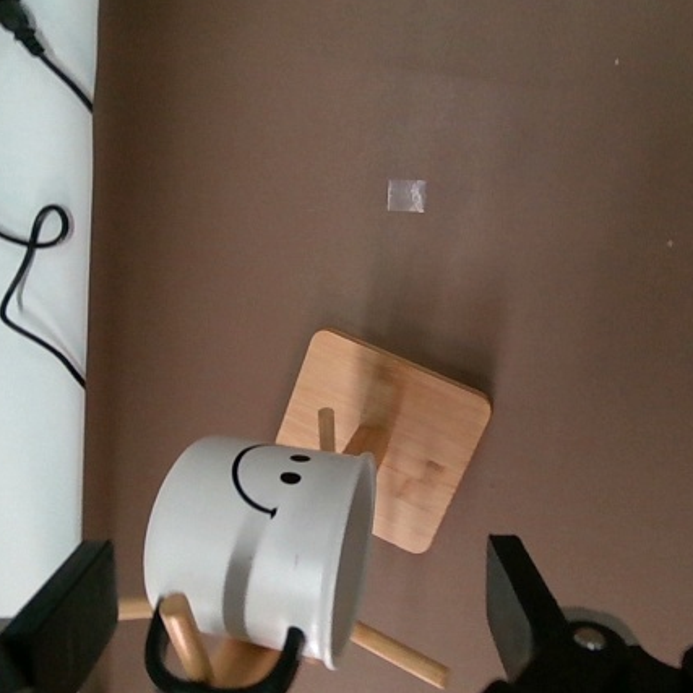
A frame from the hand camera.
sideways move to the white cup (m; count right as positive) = -0.023
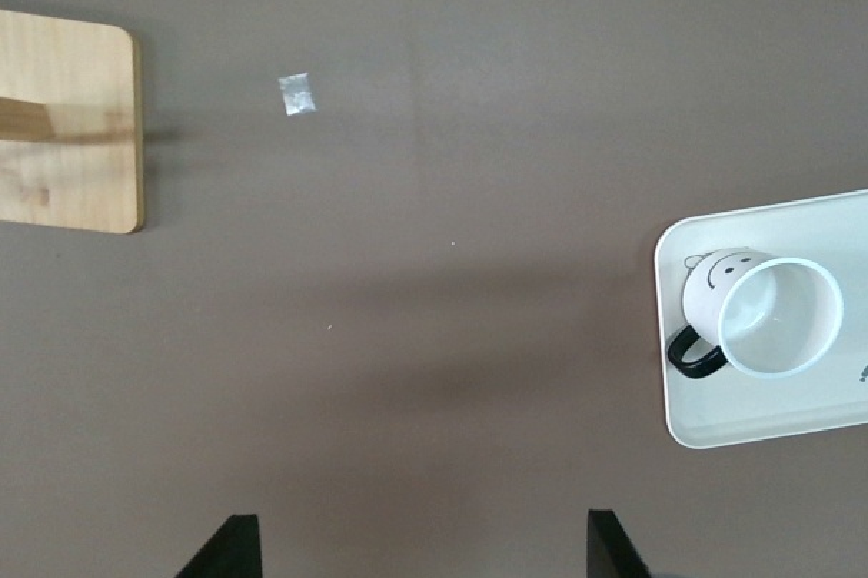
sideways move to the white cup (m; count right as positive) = 0.280
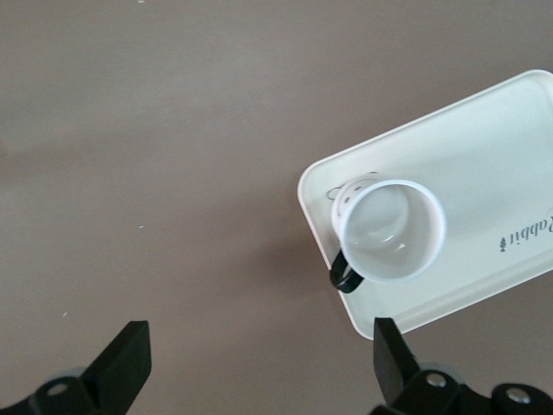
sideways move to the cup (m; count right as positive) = 0.120
